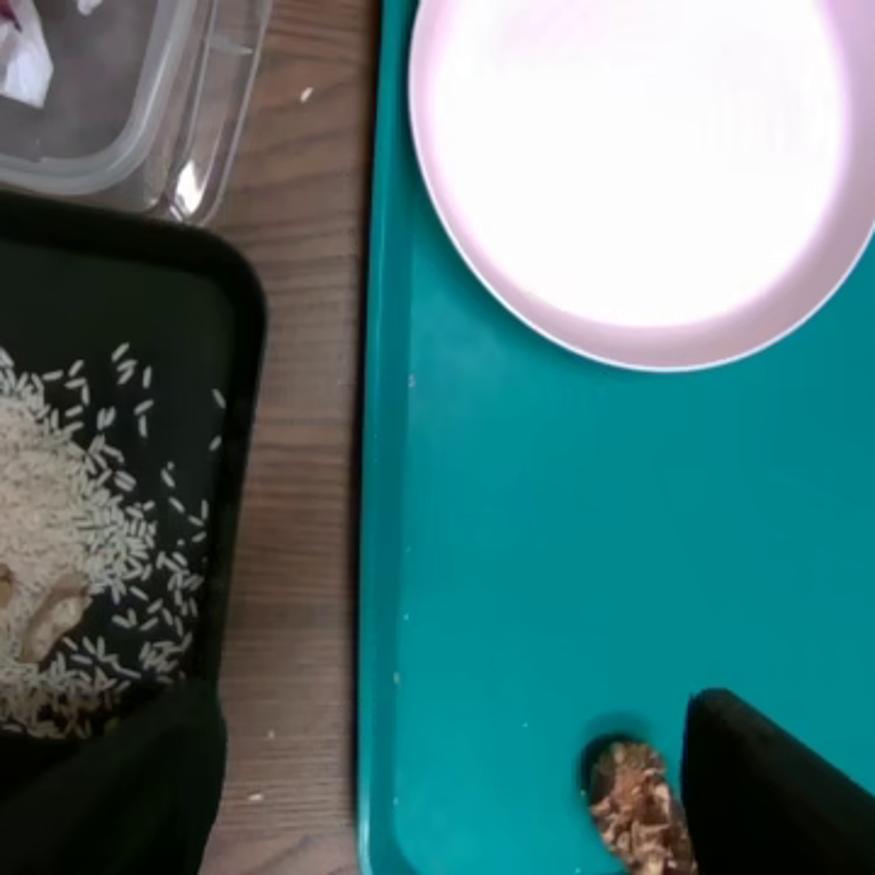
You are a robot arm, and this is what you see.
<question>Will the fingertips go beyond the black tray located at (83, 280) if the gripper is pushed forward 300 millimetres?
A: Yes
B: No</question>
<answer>A</answer>
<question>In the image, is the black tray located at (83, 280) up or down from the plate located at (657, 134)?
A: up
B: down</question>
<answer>B</answer>
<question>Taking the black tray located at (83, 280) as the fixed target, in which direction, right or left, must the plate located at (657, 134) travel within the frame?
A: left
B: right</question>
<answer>A</answer>
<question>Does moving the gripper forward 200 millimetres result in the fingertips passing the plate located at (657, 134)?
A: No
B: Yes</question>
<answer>A</answer>
